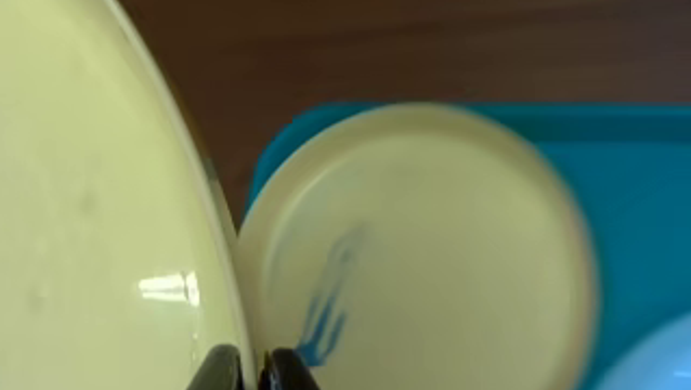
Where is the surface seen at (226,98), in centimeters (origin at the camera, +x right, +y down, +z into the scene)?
(-8.0, -6.5, 46.2)

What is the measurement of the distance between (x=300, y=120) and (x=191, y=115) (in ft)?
0.284

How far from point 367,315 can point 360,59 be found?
0.154 metres

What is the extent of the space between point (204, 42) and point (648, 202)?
0.975ft

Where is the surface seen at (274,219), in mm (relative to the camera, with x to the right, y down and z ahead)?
(-42, 14, 407)

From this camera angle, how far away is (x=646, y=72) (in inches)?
14.31

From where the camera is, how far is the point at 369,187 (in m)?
0.394

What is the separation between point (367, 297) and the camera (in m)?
0.380

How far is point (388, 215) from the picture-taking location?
15.21 inches

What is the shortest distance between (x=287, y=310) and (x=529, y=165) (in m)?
0.149

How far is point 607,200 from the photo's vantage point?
0.350 m

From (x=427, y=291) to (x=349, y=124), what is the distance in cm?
10.1

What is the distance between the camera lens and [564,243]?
1.122ft

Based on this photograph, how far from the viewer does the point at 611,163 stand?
35.4 centimetres

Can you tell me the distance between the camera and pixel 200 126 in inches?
18.27

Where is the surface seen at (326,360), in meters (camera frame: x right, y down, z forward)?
(-0.012, 0.086, 0.378)

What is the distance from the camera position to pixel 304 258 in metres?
0.398

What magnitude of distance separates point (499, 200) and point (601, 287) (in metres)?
0.059
